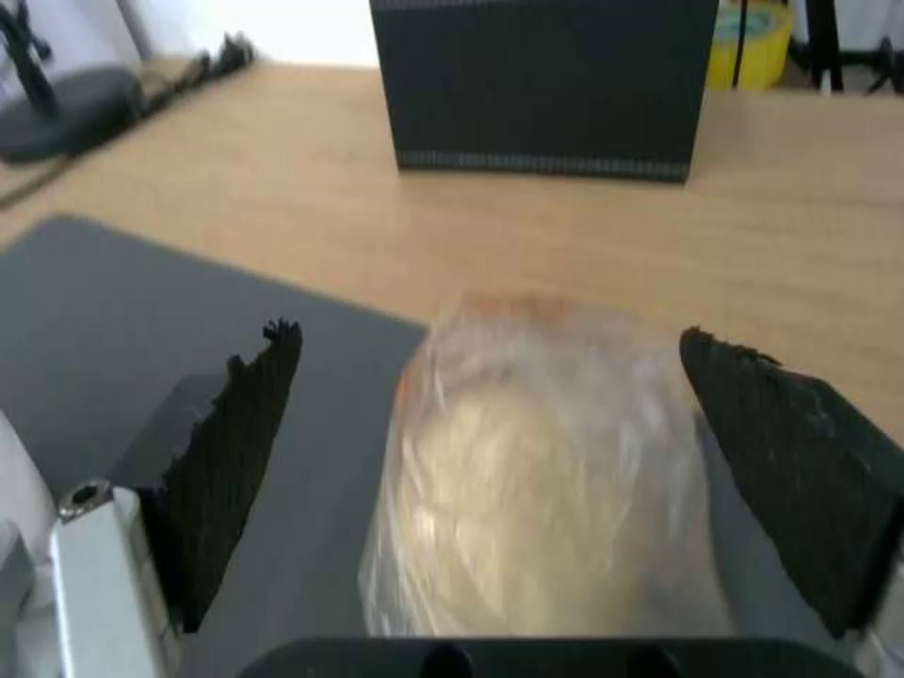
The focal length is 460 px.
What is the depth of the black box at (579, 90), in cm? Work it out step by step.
Physical size ~ 19.6 cm
Edge pixels: (385, 90), (702, 90)
Size in the image = 702 - 385 = 317 px
Depth = focal length * physical size / size in the image = 460 * 19.6 / 317 = 28.4 cm
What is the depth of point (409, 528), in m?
0.126
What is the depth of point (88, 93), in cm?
47.0
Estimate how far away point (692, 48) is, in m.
0.246
